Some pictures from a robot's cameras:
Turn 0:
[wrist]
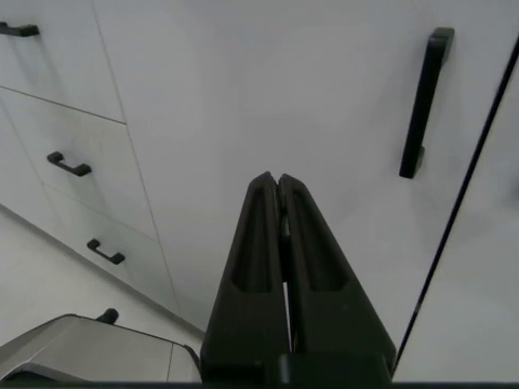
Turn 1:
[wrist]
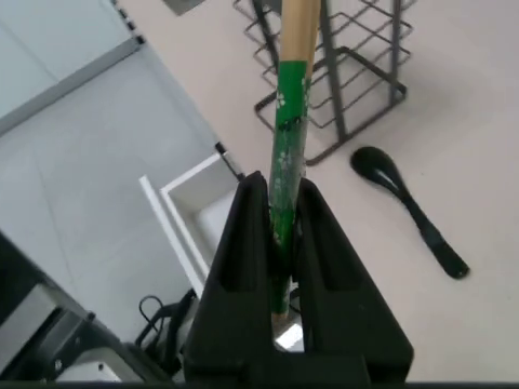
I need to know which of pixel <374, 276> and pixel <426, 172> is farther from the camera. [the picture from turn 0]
pixel <374, 276>
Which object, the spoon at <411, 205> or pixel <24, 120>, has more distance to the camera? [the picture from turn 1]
pixel <24, 120>
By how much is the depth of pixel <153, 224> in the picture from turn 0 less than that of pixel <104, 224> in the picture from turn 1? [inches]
33.3 inches
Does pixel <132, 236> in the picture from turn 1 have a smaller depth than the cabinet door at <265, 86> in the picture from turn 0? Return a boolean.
false
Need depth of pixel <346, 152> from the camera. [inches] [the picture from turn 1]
16.2 inches
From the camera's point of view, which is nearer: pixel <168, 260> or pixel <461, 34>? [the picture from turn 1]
pixel <461, 34>
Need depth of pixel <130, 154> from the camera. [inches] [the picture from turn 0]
19.6 inches
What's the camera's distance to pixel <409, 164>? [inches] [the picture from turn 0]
10.0 inches
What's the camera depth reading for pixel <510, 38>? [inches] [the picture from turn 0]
8.1 inches
